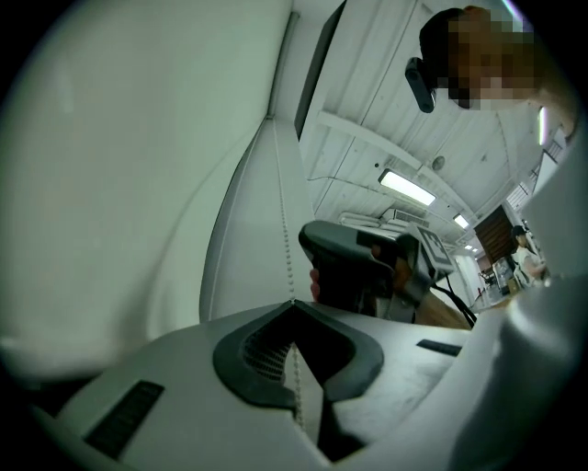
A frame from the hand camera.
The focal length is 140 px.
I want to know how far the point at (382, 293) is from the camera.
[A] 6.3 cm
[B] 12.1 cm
[B] 12.1 cm

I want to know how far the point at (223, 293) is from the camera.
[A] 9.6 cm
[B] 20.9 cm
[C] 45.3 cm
[B] 20.9 cm

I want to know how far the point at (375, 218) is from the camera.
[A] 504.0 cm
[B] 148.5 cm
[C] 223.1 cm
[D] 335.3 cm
[C] 223.1 cm

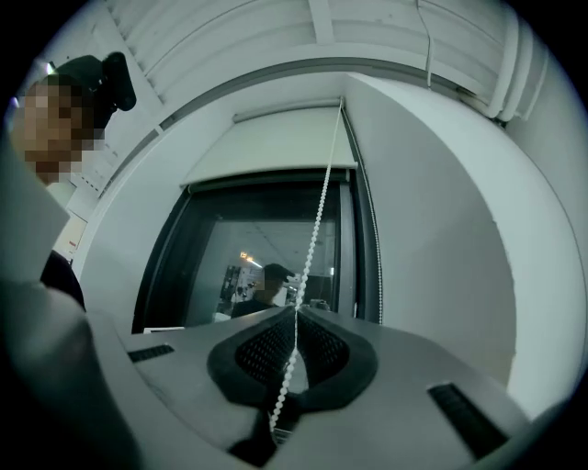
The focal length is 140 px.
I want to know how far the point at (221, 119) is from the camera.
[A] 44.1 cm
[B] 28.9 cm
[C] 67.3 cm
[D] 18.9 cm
[C] 67.3 cm

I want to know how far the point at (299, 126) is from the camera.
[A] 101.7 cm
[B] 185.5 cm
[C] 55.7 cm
[C] 55.7 cm

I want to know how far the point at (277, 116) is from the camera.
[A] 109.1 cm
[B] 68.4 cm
[B] 68.4 cm

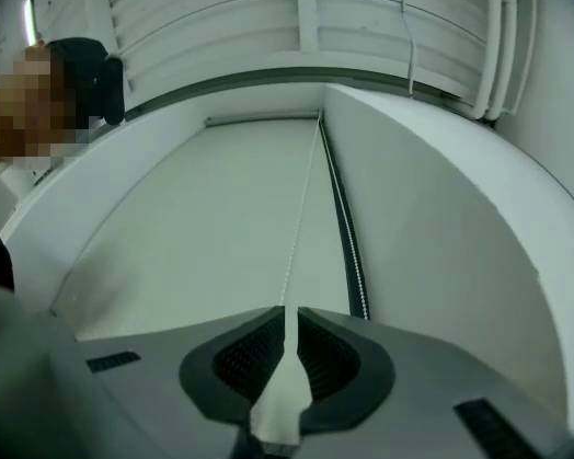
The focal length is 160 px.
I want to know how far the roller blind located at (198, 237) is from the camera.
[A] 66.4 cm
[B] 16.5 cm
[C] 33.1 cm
[C] 33.1 cm

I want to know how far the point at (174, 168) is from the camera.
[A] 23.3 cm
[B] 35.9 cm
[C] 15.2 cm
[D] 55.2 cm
[D] 55.2 cm

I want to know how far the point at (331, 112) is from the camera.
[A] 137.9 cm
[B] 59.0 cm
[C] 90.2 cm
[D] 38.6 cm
[B] 59.0 cm

